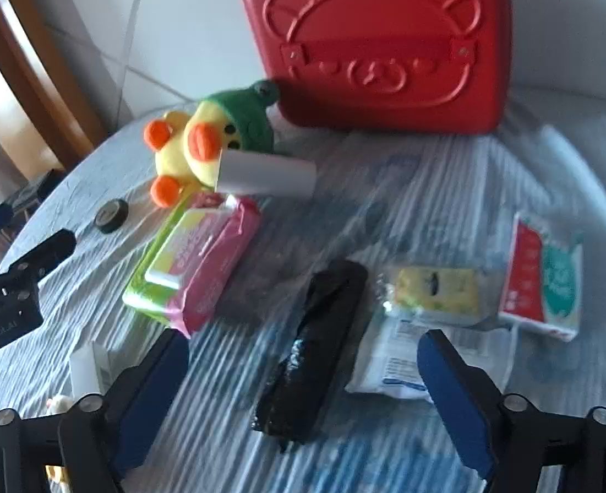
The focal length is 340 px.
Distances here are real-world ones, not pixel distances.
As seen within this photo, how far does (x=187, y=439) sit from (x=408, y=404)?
0.177 meters

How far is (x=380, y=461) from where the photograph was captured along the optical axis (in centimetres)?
19.7

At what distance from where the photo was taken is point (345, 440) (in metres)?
0.213

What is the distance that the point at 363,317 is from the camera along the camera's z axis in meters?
0.270

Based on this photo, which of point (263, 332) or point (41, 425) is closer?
point (41, 425)

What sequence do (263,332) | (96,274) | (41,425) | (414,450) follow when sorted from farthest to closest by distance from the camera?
1. (96,274)
2. (263,332)
3. (414,450)
4. (41,425)

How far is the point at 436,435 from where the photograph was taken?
198mm

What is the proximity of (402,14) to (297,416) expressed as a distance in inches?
14.06

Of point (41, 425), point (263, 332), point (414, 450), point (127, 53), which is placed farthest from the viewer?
point (127, 53)

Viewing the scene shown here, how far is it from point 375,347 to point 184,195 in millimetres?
295

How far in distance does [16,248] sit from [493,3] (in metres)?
0.856

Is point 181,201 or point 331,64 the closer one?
point 331,64

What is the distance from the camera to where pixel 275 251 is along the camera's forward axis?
336 mm

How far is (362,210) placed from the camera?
34.0 cm

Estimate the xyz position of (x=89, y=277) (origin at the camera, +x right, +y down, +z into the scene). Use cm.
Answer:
(-27.9, 4.2, 38.2)

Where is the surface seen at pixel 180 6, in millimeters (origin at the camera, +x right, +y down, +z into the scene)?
(-224, -434, 475)

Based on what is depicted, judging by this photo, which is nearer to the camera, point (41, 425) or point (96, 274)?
point (41, 425)

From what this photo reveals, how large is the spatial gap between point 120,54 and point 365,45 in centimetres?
58.0

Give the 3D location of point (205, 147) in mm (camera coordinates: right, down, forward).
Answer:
(-103, -104, 340)

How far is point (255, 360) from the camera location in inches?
10.65

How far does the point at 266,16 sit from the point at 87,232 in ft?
1.326

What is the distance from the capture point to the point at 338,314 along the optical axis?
0.250 m

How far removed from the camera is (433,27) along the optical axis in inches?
10.30
